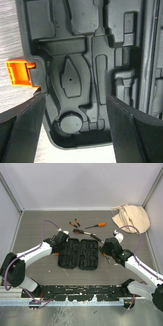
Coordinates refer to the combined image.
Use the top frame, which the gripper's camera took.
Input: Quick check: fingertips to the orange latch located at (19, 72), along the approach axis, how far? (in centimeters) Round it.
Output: 5 cm
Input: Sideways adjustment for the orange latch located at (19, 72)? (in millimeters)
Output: 80 mm left
